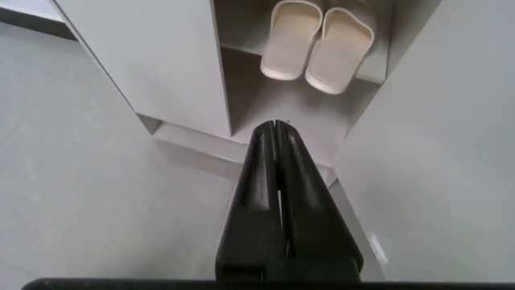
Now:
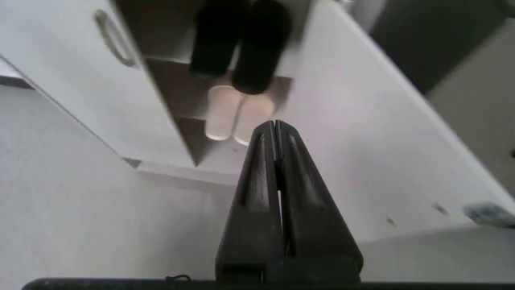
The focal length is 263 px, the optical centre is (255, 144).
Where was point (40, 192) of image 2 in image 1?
[42, 150]
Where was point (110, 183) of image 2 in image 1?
[123, 148]
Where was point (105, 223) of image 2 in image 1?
[109, 195]
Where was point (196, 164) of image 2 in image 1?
[232, 133]
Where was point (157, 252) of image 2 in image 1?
[167, 240]
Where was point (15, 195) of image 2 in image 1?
[15, 149]
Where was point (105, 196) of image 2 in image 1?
[114, 162]
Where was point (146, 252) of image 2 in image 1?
[154, 238]
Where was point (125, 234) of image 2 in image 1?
[131, 212]
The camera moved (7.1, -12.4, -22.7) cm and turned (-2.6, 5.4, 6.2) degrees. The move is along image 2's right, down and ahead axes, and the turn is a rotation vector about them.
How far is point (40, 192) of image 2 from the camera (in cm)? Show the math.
Match in image 1: (42, 150)
Lens distortion: small
Without the rotation = (42, 150) rotated by (2.6, -5.4, -6.2) degrees = (-1, 164)
Disparity in x = -1 - 40 = -41 px
Pixels from centre = -1 - 255 = -256 px
Depth = (focal length * move right - pixels from centre * move ahead) / disparity = (263 * 7.1 - (-256) * (-22.7)) / (-41) = (1867.3 - 5811.2) / (-41) = -3943.9 / (-41) = 96.2 cm
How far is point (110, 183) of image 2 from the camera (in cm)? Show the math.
Match in image 1: (123, 148)
Lens distortion: small
Without the rotation = (123, 148) rotated by (2.6, -5.4, -6.2) degrees = (91, 152)
Disparity in y = 152 - 183 = -31 px
Pixels from centre = 152 - 144 = 8 px
Depth = (focal length * move down - pixels from centre * move ahead) / disparity = (263 * (-12.4) - 8 * (-22.7)) / (-31) = (-3261.2 - (-181.6)) / (-31) = -3079.6 / (-31) = 99.3 cm
